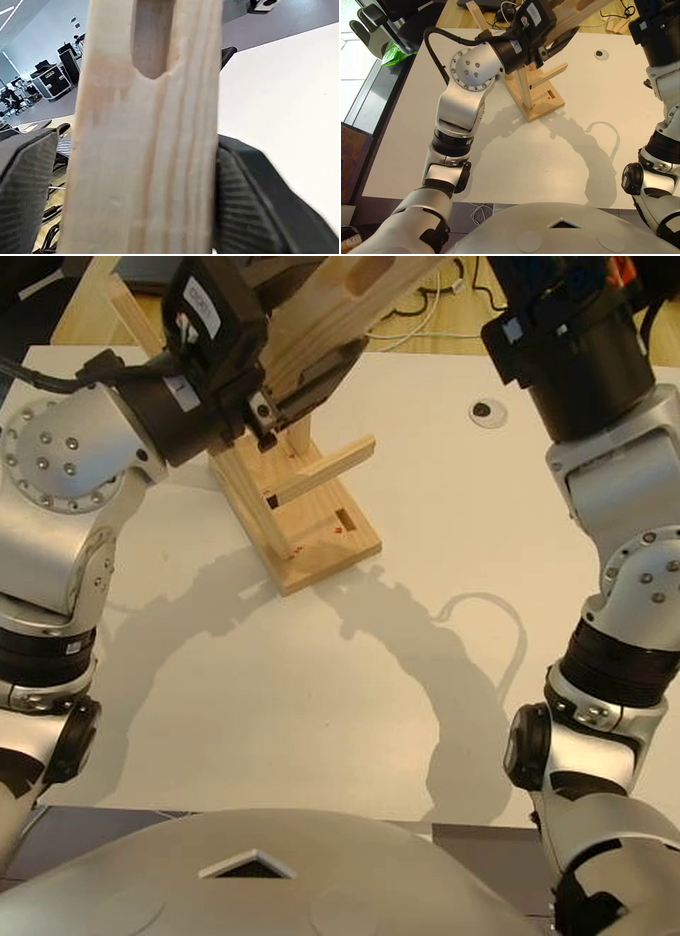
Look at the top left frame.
camera-to-mortised leg at (144, 200) distance - 3.0 inches
distant one of pixel (257, 160), pixel (337, 172) - pixel (337, 172)
lens-to-pixel (214, 243) distance - 3.1 inches
3D dist pixel (162, 120) to the mortised leg at (144, 200) - 0.9 inches
closer to viewer pixel (279, 79) vs pixel (162, 120) - pixel (162, 120)
pixel (197, 32) observed depth - 3.2 inches
